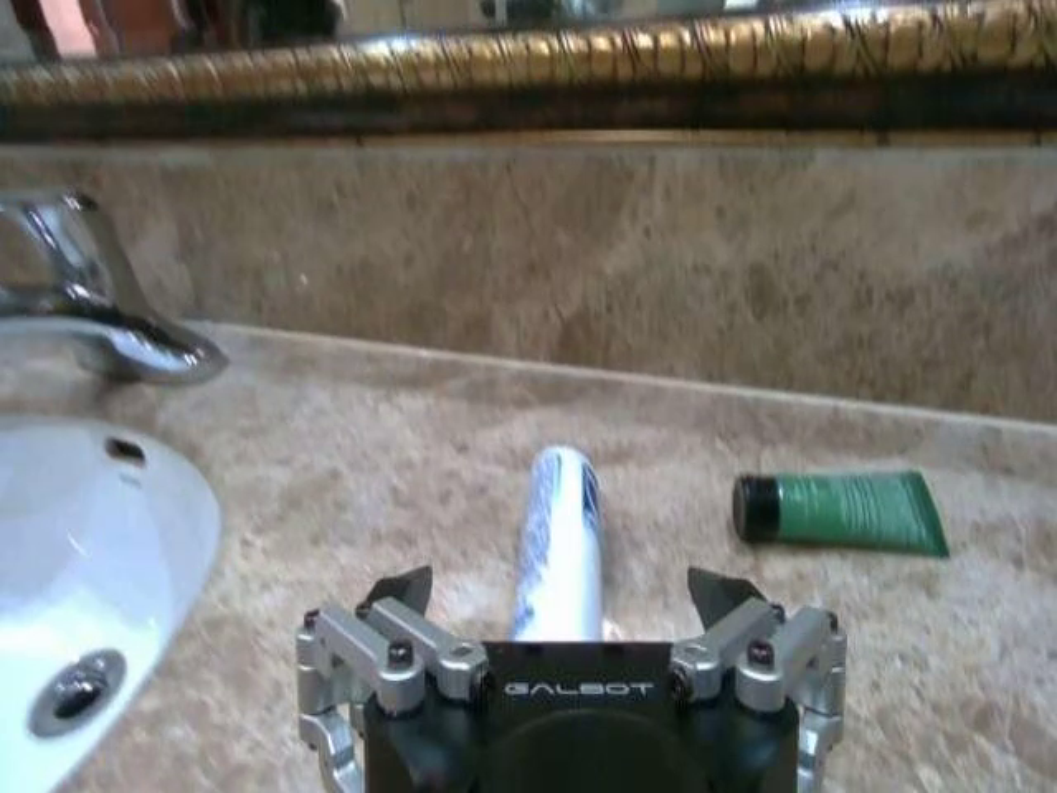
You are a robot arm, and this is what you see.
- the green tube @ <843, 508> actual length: 10.3 centimetres
